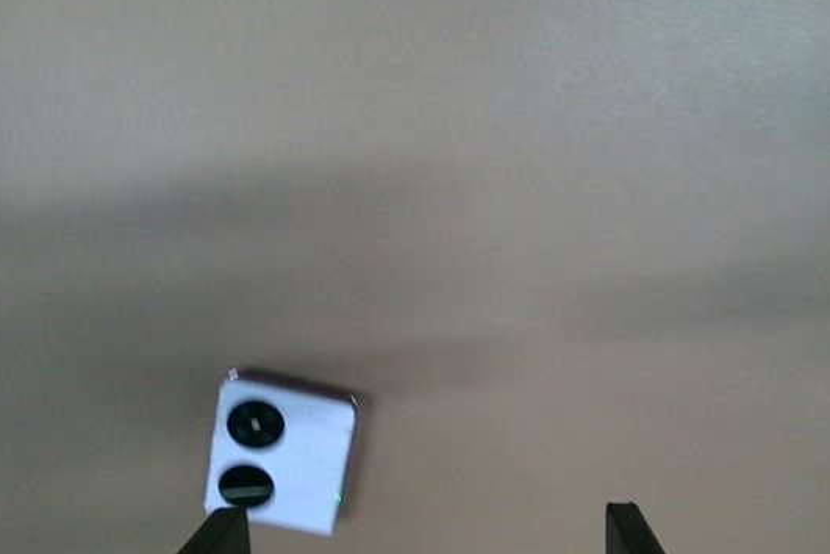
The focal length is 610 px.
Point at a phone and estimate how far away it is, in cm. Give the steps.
Position in the image: (280, 454)
Edges: (212, 436), (347, 465)
Size in the image = sqrt((347 - 212)^2 + (465 - 436)^2) = 138 px
True size ≈ 7.4 cm
Depth = focal length * true size / size in the image = 610 * 7.4 / 138 = 32.7 cm
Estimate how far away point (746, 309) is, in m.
0.33
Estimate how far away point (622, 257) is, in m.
0.32
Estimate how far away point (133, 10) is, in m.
0.29
